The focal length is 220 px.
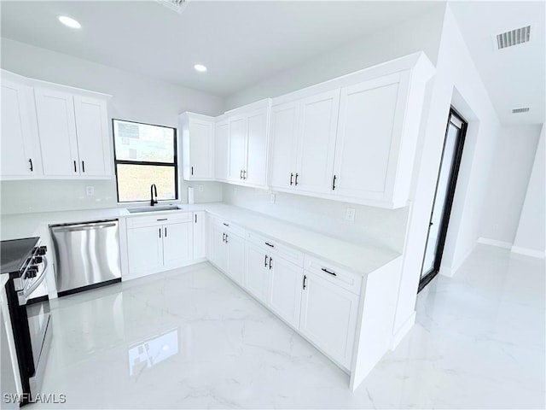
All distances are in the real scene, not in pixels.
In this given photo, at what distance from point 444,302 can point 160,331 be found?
137 inches

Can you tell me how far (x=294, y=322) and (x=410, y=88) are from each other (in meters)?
2.22

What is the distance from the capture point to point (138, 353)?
76.9 inches

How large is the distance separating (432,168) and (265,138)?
6.00 feet

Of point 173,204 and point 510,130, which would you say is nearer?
point 173,204

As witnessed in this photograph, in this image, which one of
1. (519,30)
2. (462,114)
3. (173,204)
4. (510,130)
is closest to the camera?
(519,30)

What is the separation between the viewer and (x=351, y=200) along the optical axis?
196 centimetres

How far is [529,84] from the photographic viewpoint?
299 centimetres

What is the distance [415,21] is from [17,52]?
430 cm

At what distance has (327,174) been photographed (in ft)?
6.97

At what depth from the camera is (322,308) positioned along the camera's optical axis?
6.27ft

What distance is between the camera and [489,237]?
5801 mm

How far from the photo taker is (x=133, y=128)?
11.4 ft

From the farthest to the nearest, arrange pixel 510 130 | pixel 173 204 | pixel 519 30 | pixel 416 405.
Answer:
pixel 510 130 > pixel 173 204 > pixel 519 30 > pixel 416 405

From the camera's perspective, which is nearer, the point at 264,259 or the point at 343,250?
the point at 343,250

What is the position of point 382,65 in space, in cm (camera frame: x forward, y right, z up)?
(168, 84, 106)

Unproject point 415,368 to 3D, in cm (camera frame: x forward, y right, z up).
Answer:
(191, 124, -141)

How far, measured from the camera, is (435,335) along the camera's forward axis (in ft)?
7.61

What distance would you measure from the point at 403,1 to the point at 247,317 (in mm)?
3216

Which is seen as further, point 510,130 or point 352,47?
point 510,130

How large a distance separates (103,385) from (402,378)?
2342mm

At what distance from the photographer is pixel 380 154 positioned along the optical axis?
1.75m

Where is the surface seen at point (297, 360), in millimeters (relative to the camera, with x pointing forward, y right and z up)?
(1953, 216, -1374)
